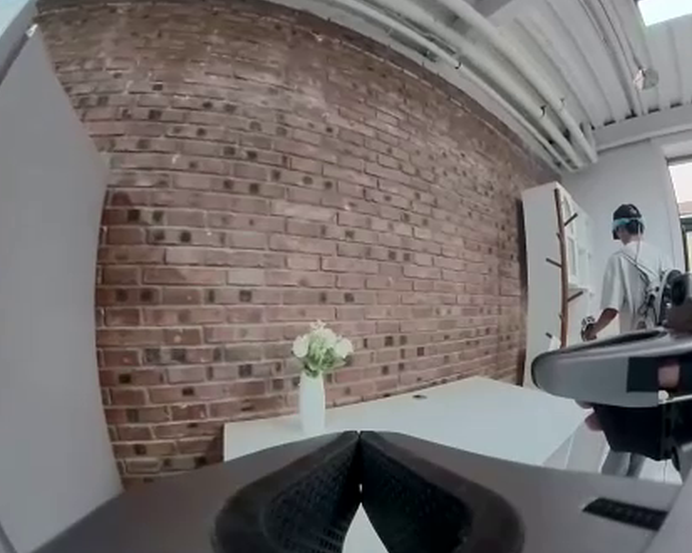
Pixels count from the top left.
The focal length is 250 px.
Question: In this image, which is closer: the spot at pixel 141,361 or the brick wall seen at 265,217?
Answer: the spot at pixel 141,361

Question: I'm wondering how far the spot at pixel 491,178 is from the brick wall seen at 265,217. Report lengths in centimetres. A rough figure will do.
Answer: 143 centimetres

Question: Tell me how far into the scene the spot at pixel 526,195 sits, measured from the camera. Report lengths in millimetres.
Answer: 1521 millimetres

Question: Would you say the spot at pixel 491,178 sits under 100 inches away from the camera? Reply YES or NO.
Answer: YES

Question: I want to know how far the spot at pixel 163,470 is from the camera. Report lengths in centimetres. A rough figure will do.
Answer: 57 centimetres

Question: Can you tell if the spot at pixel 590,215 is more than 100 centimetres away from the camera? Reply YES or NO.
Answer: YES

